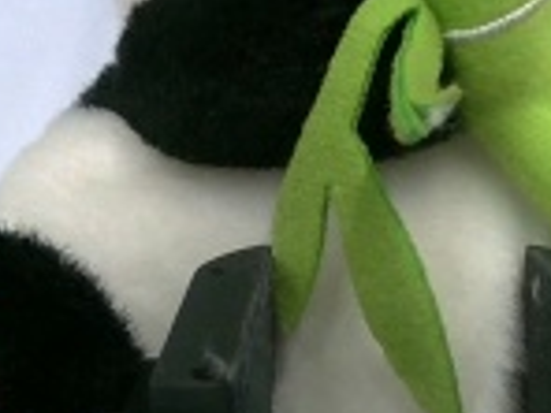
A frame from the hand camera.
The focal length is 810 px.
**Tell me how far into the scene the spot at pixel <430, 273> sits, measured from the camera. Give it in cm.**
10

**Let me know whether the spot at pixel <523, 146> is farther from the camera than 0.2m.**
no

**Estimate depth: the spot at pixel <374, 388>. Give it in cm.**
10

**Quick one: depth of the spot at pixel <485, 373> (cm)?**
9

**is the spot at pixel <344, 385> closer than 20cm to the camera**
yes

